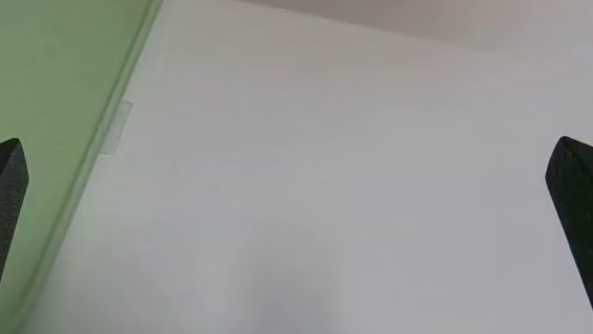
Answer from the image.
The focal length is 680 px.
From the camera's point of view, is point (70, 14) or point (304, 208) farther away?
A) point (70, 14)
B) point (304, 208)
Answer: A
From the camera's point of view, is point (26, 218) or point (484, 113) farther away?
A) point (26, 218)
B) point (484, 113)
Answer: B
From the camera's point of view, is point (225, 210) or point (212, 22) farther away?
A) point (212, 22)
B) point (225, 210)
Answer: A
